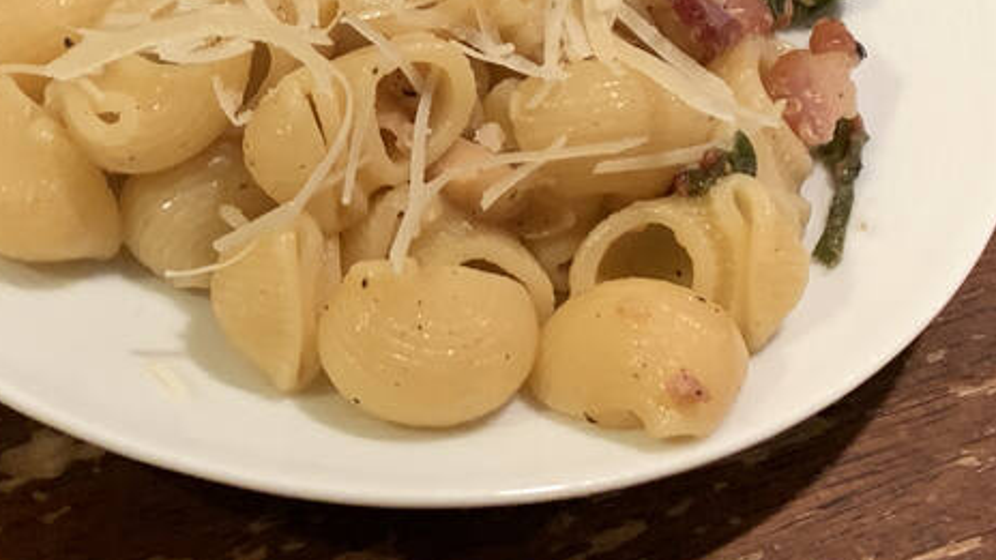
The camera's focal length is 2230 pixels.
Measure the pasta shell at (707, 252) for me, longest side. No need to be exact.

3 centimetres

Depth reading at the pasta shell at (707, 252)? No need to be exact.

30 centimetres

